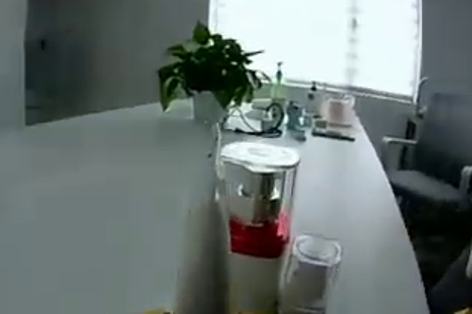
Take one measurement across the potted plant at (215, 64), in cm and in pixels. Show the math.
Real size ~ 29.8 cm
Opposite edges: (194, 107), (229, 37)
Size in the image = sqrt((229 - 194)**2 + (107 - 37)**2) = 78 px
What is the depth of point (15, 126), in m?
2.571
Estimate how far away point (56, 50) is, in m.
3.005
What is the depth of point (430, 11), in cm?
170.0
